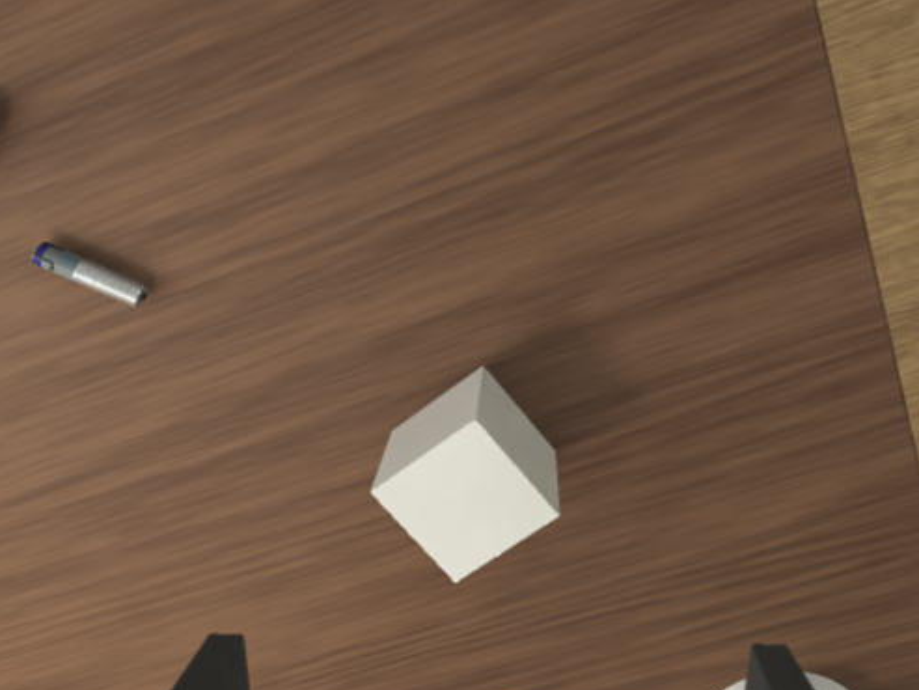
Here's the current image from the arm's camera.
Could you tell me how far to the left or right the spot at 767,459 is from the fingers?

right: 11.8 centimetres

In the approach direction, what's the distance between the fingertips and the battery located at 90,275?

about 19.2 centimetres

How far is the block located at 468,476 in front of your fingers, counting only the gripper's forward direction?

about 14.7 centimetres

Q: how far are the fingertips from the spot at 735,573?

about 25.7 centimetres

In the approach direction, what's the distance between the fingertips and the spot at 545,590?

about 20.0 centimetres

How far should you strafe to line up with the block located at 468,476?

left: 1.3 centimetres

